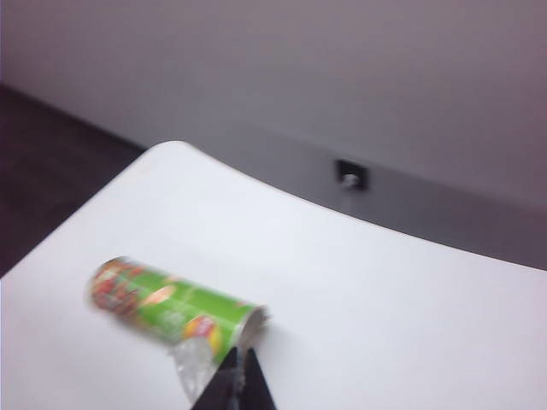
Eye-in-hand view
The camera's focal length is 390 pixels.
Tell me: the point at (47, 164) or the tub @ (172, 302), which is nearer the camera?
tub @ (172, 302)
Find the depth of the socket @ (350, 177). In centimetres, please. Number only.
104.1
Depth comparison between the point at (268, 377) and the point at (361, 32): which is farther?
point at (361, 32)
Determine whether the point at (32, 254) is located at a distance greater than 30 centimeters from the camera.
Yes
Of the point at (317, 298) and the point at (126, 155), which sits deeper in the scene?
point at (126, 155)
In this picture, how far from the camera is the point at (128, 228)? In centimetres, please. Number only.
61.3
